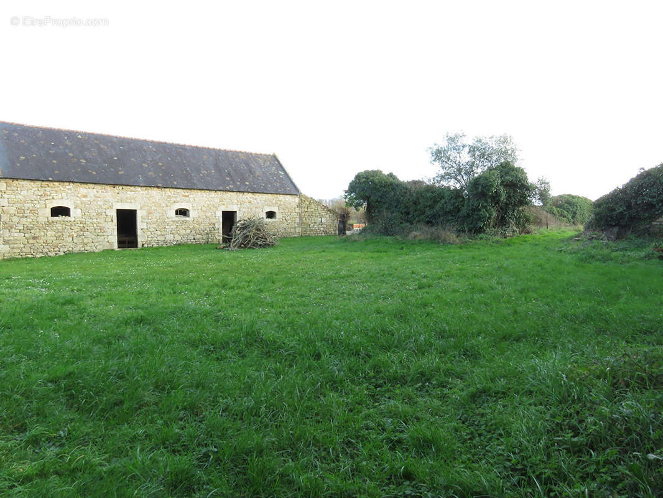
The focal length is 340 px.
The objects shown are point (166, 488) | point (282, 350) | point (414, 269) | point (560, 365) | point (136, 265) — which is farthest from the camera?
point (136, 265)

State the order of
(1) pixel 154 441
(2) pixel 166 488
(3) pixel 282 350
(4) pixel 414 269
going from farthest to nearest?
(4) pixel 414 269, (3) pixel 282 350, (1) pixel 154 441, (2) pixel 166 488

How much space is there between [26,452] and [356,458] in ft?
7.35

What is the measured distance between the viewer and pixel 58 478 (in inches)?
82.4

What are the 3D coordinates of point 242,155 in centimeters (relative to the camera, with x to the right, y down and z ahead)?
(-604, -634, 2309)

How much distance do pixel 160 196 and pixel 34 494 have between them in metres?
18.2

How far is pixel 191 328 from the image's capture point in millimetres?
4594

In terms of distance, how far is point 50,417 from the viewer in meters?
2.67

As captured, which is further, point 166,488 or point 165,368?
point 165,368

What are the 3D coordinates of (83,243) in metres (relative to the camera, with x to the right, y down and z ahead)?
(-11.87, -0.28, 16.22)

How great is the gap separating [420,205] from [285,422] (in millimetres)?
15496

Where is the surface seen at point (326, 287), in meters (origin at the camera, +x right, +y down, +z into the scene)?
(-0.11, 0.81, 7.04)

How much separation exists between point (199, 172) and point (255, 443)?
19901 millimetres

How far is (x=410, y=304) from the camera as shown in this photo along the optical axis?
18.6 feet

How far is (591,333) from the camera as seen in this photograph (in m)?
4.12

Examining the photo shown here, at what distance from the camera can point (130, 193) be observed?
17203 mm

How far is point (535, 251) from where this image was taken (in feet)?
36.3

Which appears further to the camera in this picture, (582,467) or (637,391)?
(637,391)

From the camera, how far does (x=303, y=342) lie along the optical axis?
13.7 ft

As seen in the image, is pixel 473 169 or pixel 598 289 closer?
pixel 598 289

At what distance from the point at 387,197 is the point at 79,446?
56.5 ft

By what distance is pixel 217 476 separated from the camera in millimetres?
2170

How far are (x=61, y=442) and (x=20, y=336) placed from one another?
2480 millimetres
